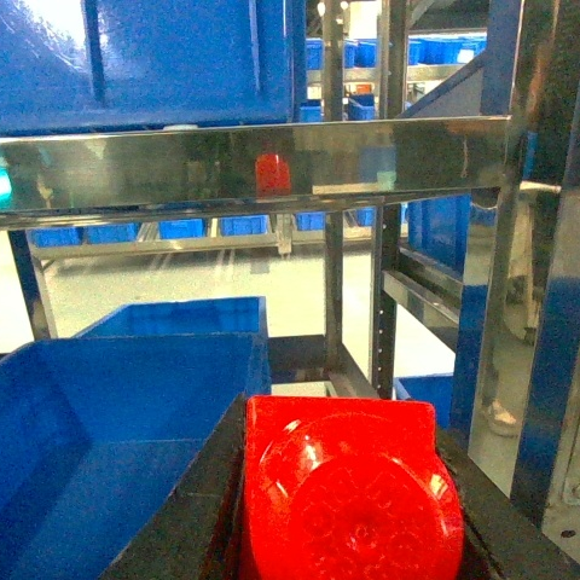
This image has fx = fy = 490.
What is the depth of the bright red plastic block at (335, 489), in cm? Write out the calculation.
Physical span: about 2.9 cm
Endpoints: (244, 487), (456, 493)
Span in pixels = sqrt((456 - 244)^2 + (493 - 487)^2) = 212 px
Depth = focal length * physical span / span in pixels = 490 * 2.9 / 212 = 6.7 cm
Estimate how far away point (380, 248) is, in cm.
100.6
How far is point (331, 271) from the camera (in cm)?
107.5
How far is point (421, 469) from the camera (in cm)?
6.8
